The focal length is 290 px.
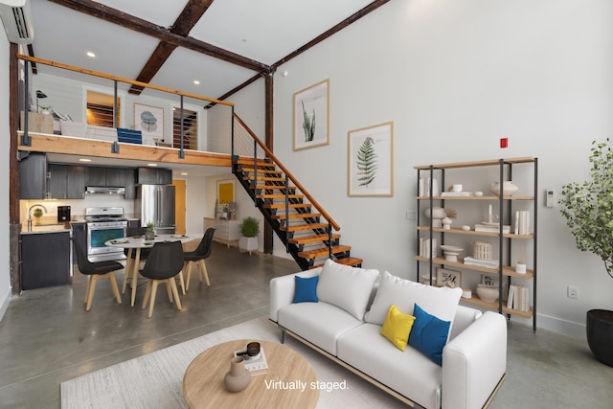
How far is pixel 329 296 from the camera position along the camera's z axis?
2734 mm

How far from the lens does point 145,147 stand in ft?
16.0

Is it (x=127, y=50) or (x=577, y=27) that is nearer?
(x=577, y=27)

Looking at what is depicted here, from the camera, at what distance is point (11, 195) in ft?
13.1

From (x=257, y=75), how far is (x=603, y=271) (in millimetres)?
6942

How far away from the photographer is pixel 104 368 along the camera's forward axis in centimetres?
236

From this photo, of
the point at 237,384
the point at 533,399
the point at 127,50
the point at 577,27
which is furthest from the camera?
the point at 127,50

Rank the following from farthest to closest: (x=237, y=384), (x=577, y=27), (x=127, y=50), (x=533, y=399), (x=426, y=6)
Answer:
(x=127, y=50), (x=426, y=6), (x=577, y=27), (x=533, y=399), (x=237, y=384)

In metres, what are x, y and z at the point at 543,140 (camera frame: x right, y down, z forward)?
(2.52, -0.68, 3.08)

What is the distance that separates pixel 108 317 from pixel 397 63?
5.06 m

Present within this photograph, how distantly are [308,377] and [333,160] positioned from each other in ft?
13.6

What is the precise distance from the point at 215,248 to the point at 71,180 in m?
3.48

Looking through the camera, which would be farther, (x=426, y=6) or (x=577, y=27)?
(x=426, y=6)

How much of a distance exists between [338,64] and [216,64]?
2.92 metres

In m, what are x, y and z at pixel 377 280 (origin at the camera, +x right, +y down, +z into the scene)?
(0.67, 0.71, 2.73)

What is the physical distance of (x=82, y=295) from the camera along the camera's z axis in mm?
4082

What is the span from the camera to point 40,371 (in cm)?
232

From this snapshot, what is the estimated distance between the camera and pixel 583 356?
255 cm

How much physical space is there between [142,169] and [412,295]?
22.1ft

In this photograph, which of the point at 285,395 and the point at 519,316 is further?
the point at 519,316

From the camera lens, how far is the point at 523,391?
212 cm

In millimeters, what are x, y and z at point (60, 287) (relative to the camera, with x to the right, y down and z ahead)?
(-3734, 1267, 4410)

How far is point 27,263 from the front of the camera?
166 inches
